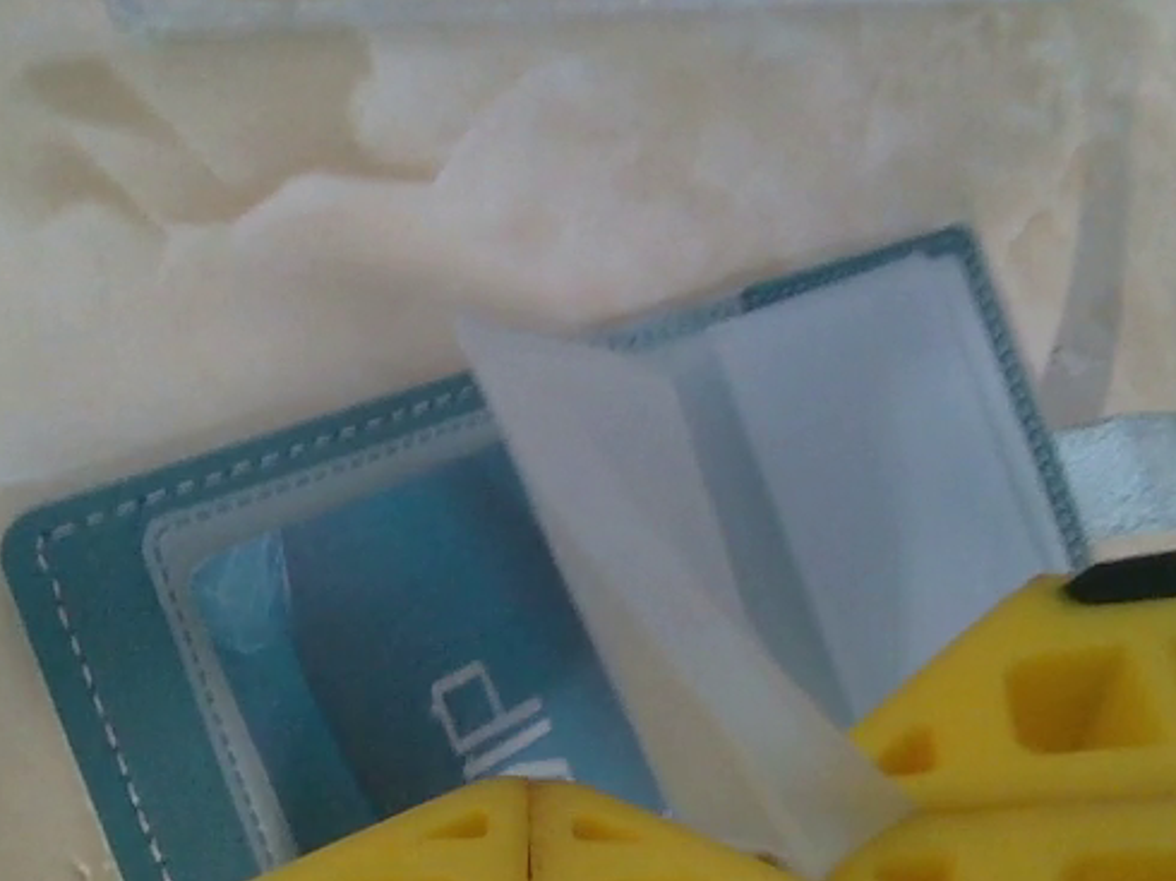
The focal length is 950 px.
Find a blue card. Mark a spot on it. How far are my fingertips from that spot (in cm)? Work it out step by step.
Where the fingertips would meet: at (529, 830), depth ≈ 9.4 cm
Blue card: at (421, 649), depth ≈ 10.8 cm
Forward = object depth - fingertip depth = 10.8 - 9.4 = 1.4 cm
Right of the fingertips ≈ -1.2 cm
Down from the fingertips ≈ -1.6 cm
Straight-line distance = √(forward² + right² + down²) = √(1.4² + (-1.2)² + (-1.6)²) = 2.4 cm
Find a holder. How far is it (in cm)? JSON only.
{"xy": [94, 625], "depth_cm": 9.3}
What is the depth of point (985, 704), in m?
0.080
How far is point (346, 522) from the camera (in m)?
0.106
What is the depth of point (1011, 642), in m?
0.084
